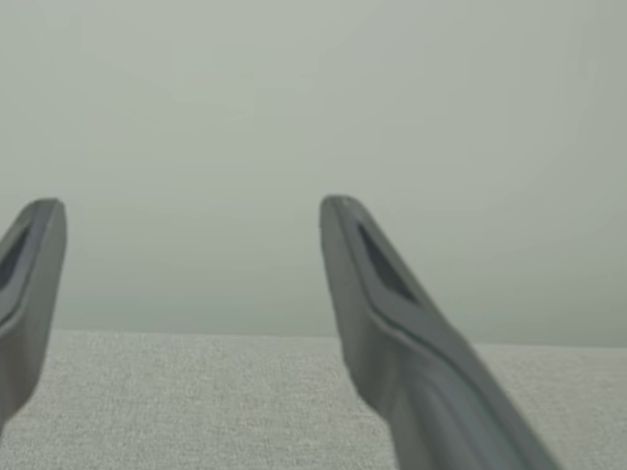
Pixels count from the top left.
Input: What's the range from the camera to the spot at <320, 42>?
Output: About 571 mm
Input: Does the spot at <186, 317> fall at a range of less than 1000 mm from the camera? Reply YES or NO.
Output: YES
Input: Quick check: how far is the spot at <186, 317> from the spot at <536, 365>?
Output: About 317 mm
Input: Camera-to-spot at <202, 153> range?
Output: About 589 mm
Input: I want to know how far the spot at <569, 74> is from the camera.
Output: About 620 mm
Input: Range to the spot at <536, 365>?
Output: About 504 mm
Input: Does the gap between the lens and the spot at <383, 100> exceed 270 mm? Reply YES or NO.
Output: YES
